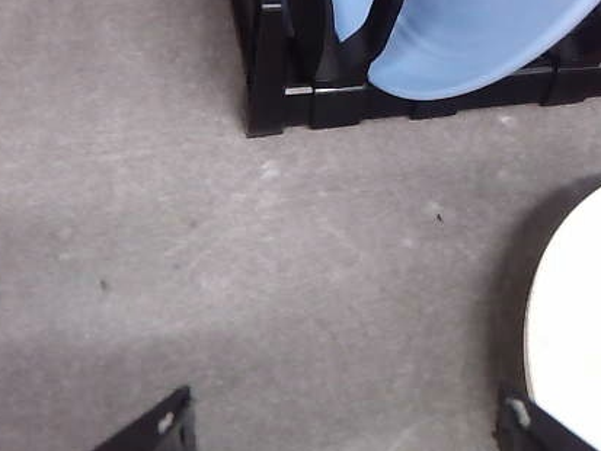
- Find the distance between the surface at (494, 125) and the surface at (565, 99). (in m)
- ~0.043 m
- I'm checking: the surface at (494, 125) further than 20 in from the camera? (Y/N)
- N
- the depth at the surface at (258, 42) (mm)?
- ~257 mm
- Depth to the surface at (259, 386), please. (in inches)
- ~10.1 in
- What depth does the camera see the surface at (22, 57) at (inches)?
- ~12.0 in
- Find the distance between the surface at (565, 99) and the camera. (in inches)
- ~13.2 in
